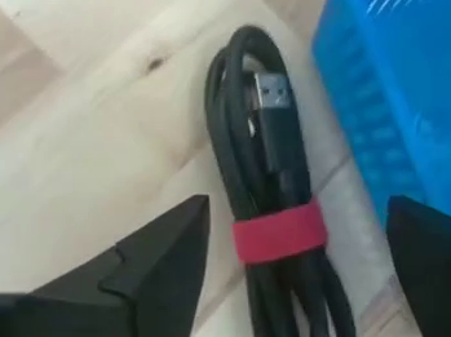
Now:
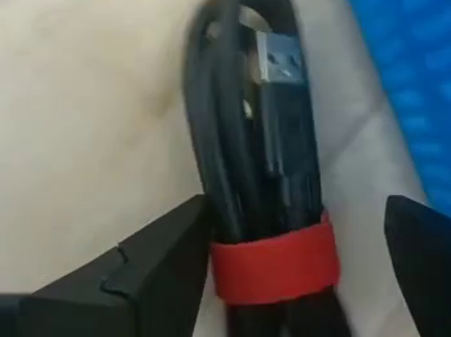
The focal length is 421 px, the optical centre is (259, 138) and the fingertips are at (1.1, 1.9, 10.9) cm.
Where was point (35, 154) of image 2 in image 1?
[90, 193]
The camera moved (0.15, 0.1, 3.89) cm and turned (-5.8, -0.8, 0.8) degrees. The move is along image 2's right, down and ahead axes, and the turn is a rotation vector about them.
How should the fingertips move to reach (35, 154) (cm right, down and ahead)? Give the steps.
Same point in image 1: (90, 193)
Lens distortion: small
With the camera's turn undone = (90, 193) rotated by (5.8, 0.8, -0.8) degrees = (99, 152)
Shift in x = 99 - 35 = 64 px
Pixels from centre = 99 - 259 = -160 px
Depth = (focal length · move right - pixels from centre · move ahead) / shift = (421 · 0.15 - (-160) · 3.89) / 64 = (63.15 - (-622.4)) / 64 = 685.55 / 64 = 10.7 cm
Right of the camera = (x - centre x) · depth / focal length = (35 - 259) · 10.7 / 421 = -5.7 cm
Down from the camera = (y - centre y) · depth / focal length = (154 - 138) · 10.7 / 421 = 0.4 cm
Offset = (right, down, depth) - fingertips = (-5.7, 0.4, 10.7) - (1.1, 1.9, 10.9) = (-6.8, -1.5, -0.2) cm
Between the fingers? no
